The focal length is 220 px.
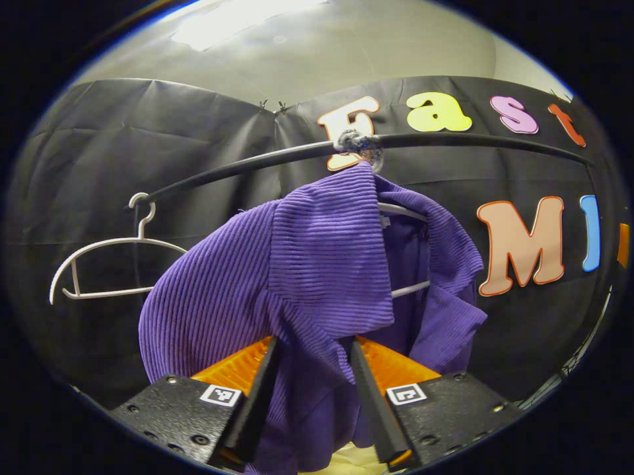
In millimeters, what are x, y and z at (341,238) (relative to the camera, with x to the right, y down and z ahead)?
(13, 1, 112)

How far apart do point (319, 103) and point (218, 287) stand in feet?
3.04

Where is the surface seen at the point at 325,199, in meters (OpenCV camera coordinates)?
(0.005, -0.025, 0.122)

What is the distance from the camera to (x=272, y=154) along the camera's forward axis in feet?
0.65

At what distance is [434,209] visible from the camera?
161 millimetres

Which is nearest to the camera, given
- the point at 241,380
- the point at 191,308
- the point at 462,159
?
the point at 241,380

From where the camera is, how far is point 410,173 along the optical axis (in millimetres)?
531

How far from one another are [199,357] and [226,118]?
2.834 feet

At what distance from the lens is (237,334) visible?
0.11 metres

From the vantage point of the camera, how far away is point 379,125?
0.58m

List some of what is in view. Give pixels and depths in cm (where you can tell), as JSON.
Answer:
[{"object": "bare white hanger", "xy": [104, 264]}, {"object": "purple ribbed shirt", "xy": [315, 277], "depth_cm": 11.3}]

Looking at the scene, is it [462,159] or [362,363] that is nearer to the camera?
[362,363]

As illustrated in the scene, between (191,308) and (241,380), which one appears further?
(191,308)

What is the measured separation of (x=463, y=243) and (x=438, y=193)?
418 mm

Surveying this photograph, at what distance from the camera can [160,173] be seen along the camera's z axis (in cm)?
46.8

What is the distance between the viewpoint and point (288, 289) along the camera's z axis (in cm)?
11.3

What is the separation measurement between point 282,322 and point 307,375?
0.05 metres

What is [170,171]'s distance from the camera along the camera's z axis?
0.49 meters
